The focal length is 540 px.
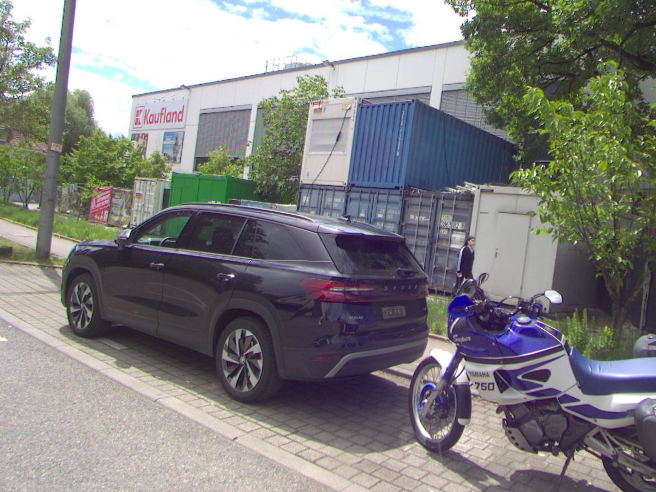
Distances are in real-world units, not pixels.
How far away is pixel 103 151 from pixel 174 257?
128ft

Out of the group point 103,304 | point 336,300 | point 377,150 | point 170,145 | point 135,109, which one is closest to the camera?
point 336,300

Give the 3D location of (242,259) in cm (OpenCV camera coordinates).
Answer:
(-76, 11, 501)

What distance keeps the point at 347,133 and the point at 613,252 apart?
11545 mm

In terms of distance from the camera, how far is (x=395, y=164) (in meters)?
15.8

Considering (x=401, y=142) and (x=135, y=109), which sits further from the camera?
(x=135, y=109)

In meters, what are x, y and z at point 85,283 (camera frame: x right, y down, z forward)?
(-2.73, 0.42, 6.47)

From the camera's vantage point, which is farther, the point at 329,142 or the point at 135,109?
the point at 135,109

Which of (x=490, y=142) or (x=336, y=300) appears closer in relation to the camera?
(x=336, y=300)

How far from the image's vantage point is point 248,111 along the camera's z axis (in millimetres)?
39014

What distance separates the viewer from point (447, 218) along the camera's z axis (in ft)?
46.8

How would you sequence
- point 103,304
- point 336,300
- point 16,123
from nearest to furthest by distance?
point 336,300 < point 103,304 < point 16,123

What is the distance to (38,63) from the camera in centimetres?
1462

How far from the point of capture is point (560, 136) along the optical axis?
20.9ft

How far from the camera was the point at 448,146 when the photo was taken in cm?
1668

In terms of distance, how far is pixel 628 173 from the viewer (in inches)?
237

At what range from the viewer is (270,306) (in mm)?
4444

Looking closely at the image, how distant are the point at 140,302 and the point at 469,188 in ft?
35.8

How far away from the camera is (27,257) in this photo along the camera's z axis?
1288 cm

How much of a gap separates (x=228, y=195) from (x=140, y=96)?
3481cm

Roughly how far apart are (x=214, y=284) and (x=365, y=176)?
489 inches

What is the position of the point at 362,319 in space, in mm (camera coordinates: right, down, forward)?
(287, 578, 4361)

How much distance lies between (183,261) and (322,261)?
1.57 meters
